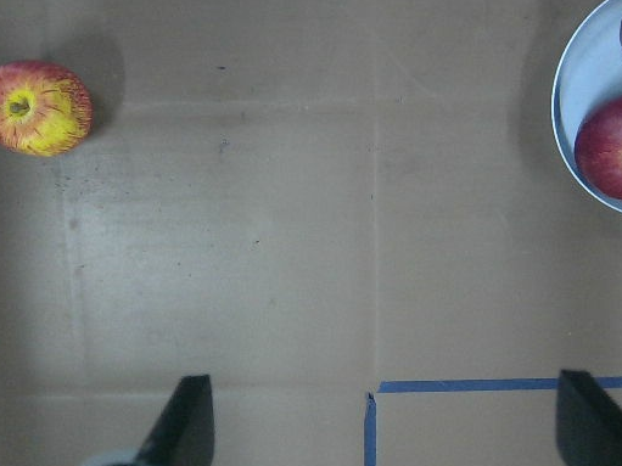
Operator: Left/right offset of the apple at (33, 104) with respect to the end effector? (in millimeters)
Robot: 222 mm left.
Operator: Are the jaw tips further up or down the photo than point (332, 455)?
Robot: Up.
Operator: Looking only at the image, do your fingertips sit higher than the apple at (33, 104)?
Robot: No.
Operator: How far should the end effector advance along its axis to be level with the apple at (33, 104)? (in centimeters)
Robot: 23.2 cm.
